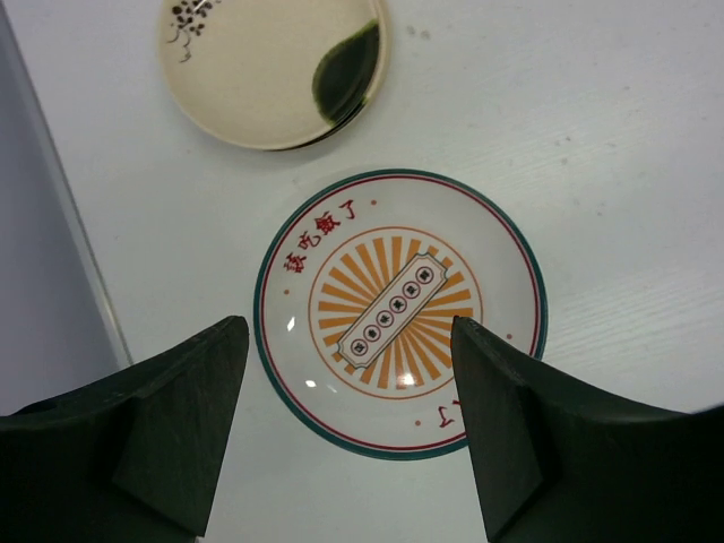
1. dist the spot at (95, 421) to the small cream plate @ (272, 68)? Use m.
Approx. 0.299 m.
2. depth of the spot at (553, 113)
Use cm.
Approx. 31.1 cm.
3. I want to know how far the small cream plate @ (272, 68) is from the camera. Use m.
Approx. 0.311 m.
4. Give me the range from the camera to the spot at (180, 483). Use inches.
Approx. 3.8 in.
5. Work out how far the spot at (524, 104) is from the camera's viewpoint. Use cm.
Approx. 31.3 cm.
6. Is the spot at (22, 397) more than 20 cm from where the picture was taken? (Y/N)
Y.
